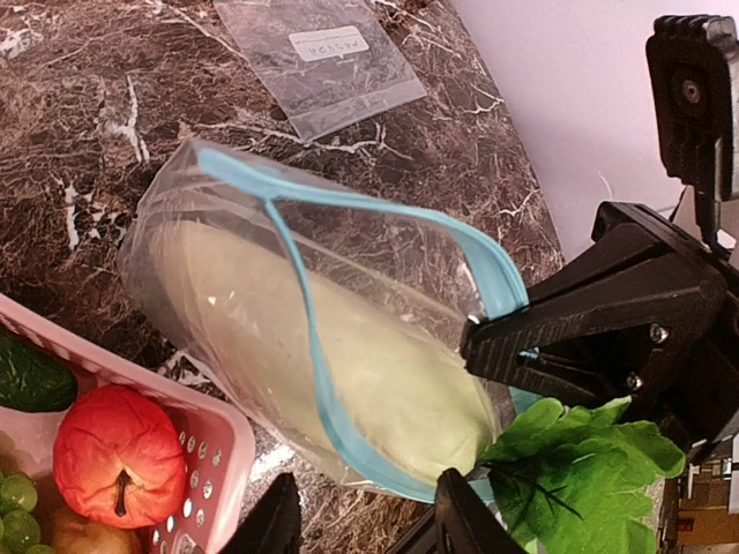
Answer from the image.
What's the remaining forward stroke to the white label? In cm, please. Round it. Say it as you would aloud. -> thirty-five centimetres
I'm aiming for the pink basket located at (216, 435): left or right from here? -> left
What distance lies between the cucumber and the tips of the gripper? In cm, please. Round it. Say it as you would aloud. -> fifteen centimetres
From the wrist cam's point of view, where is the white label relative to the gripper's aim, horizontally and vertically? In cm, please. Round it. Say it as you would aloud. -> left five centimetres; up sixteen centimetres
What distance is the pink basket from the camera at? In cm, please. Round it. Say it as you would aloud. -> fifteen centimetres
